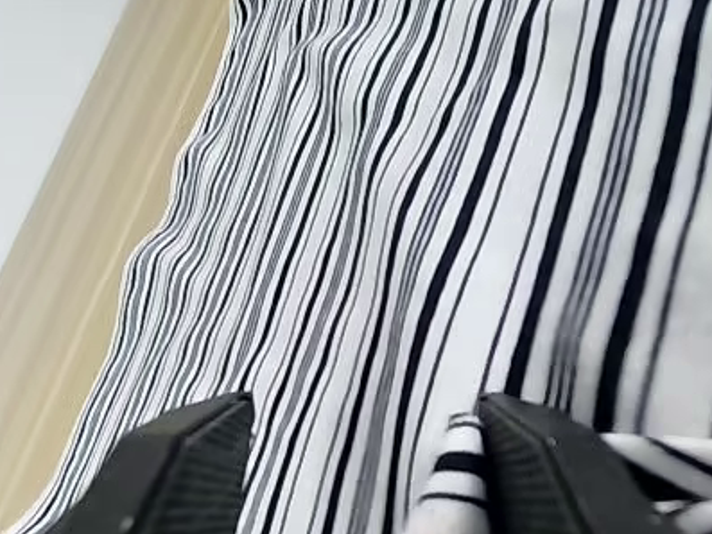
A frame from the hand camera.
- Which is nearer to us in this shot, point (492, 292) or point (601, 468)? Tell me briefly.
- Point (601, 468), I think.
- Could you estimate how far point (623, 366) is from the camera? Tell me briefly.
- Depth: 9.4 centimetres.
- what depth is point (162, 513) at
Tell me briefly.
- Roughly 6.0 centimetres.
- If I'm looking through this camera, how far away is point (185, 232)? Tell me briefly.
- Roughly 29.7 centimetres from the viewpoint.
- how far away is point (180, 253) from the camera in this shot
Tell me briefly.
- I'd estimate 29.0 centimetres.
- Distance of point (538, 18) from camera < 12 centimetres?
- nope
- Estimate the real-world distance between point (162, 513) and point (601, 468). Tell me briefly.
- They're about 5.3 centimetres apart.
